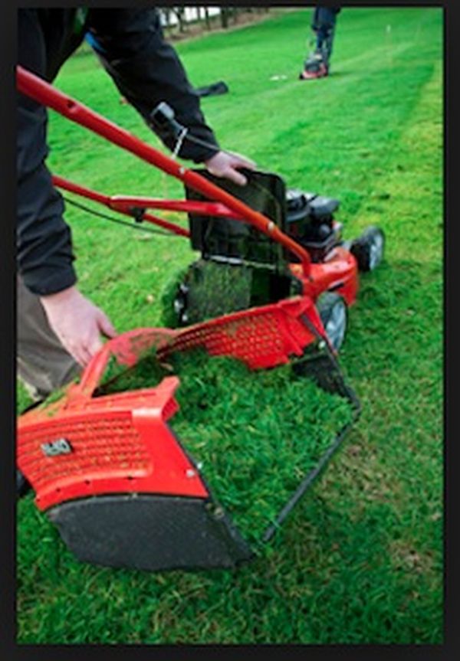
For the log: distance between the grass clipping pile @ x=244, y=427 and the red mower handle @ x=152, y=158, in m?
0.49 metres
